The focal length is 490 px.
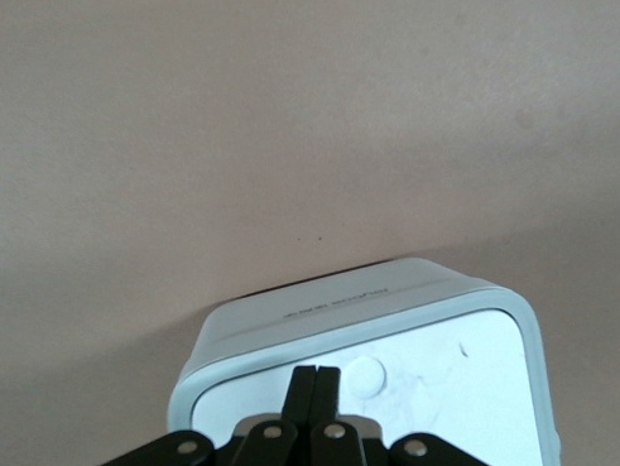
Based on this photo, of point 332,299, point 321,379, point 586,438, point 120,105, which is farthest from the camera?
point 586,438

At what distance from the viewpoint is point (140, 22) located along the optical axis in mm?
273

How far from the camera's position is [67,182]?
278mm

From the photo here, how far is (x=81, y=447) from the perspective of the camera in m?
0.293

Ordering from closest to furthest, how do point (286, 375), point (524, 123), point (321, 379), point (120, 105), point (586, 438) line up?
1. point (321, 379)
2. point (286, 375)
3. point (120, 105)
4. point (524, 123)
5. point (586, 438)

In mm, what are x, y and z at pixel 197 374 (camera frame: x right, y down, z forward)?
(-40, 50, 177)

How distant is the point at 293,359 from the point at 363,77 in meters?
0.182

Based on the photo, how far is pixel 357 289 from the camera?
0.240 m

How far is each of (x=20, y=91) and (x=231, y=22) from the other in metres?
0.118

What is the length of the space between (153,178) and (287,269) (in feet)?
0.303

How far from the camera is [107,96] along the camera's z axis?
10.84 inches

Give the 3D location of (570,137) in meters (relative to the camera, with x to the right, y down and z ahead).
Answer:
(0.171, -0.063, 0.309)

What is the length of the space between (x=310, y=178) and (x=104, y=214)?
118 millimetres

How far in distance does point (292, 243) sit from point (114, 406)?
14.1 cm

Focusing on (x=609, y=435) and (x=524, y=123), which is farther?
(x=609, y=435)

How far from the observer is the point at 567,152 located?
0.310 metres

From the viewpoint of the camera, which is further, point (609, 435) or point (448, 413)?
point (609, 435)

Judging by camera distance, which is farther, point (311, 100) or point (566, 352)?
point (566, 352)

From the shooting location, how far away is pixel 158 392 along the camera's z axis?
0.969 ft

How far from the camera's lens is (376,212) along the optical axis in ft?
0.983

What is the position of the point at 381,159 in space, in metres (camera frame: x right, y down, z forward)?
(0.044, -0.045, 0.297)

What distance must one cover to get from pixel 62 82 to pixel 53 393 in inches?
6.84

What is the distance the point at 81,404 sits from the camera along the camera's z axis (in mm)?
291
